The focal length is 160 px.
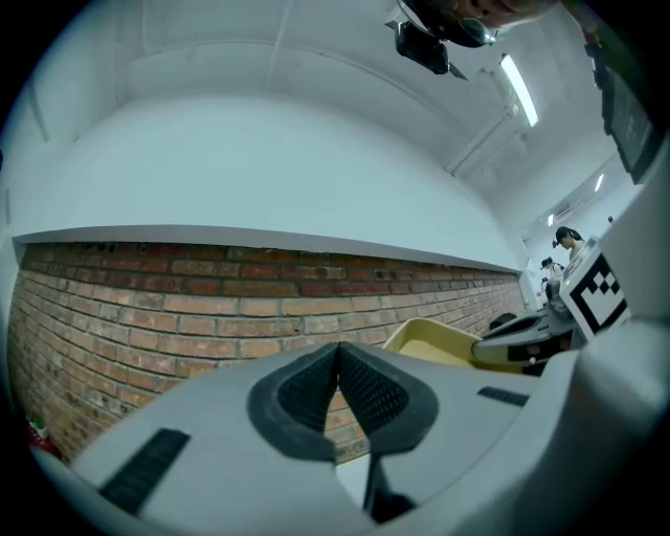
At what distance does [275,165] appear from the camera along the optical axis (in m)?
0.478

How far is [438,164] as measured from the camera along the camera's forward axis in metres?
1.483

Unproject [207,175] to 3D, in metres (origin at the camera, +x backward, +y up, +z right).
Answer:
(-0.363, 0.283, -0.391)

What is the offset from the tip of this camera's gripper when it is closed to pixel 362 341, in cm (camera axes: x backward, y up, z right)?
(-36.9, -18.8, 7.9)

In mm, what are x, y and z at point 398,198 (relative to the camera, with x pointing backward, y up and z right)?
(-679, 325, 294)

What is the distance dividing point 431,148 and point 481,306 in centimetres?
195.8

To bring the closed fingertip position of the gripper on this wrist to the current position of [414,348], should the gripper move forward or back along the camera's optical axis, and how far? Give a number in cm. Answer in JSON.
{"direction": "forward", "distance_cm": 9.2}

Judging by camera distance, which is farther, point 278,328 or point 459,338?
point 278,328

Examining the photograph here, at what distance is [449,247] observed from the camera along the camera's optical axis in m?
0.687

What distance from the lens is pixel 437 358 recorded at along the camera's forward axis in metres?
0.180

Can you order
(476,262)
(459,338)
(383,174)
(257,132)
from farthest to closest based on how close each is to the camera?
1. (476,262)
2. (383,174)
3. (257,132)
4. (459,338)

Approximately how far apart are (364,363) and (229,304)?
44.1 centimetres

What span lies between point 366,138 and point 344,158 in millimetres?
516

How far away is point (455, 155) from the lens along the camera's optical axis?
1608mm

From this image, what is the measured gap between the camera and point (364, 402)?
0.252 feet

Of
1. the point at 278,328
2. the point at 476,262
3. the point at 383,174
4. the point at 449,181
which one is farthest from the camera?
the point at 449,181

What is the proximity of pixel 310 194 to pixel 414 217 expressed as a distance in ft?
1.561

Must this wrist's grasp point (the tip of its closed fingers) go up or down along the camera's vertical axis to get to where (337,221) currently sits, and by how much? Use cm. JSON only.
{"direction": "up", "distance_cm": 19.3}

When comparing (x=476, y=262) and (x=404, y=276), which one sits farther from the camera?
(x=476, y=262)

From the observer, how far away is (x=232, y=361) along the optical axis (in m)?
0.331

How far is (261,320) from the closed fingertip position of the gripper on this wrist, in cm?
37.6

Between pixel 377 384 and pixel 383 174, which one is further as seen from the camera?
pixel 383 174

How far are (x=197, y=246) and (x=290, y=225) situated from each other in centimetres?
32.7

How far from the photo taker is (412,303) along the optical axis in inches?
24.53

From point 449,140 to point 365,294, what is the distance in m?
2.370

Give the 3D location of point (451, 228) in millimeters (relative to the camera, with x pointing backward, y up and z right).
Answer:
(-799, 230, 686)

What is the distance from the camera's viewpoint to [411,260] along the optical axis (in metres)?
0.657
